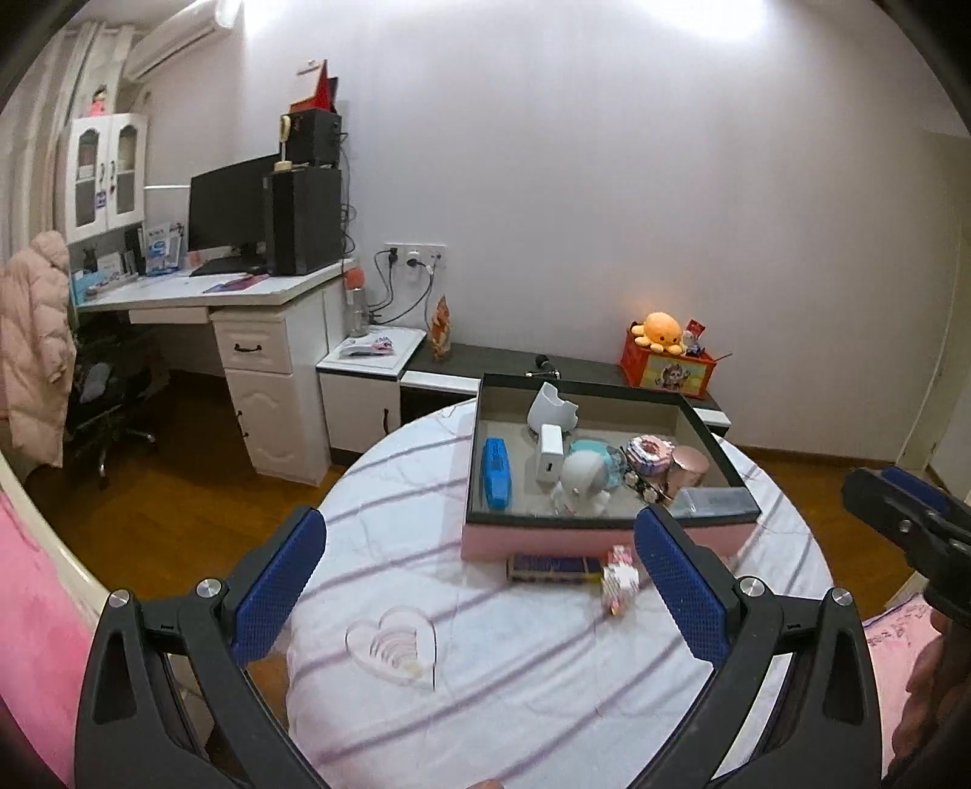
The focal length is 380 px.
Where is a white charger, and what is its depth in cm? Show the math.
Pixel: (551, 434)
Endpoints: (549, 481), (551, 424)
Size in pixels = √((551 − 549)² + (481 − 424)²) = 57 px
Physical size ≈ 6.2 cm
Depth = focal length × physical size ÷ size in pixels = 380 × 6.2 ÷ 57 = 41.3 cm
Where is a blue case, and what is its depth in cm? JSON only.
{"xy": [497, 480], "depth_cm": 35.6}
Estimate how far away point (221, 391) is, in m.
1.79
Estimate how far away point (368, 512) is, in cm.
32.5
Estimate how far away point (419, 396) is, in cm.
122.4
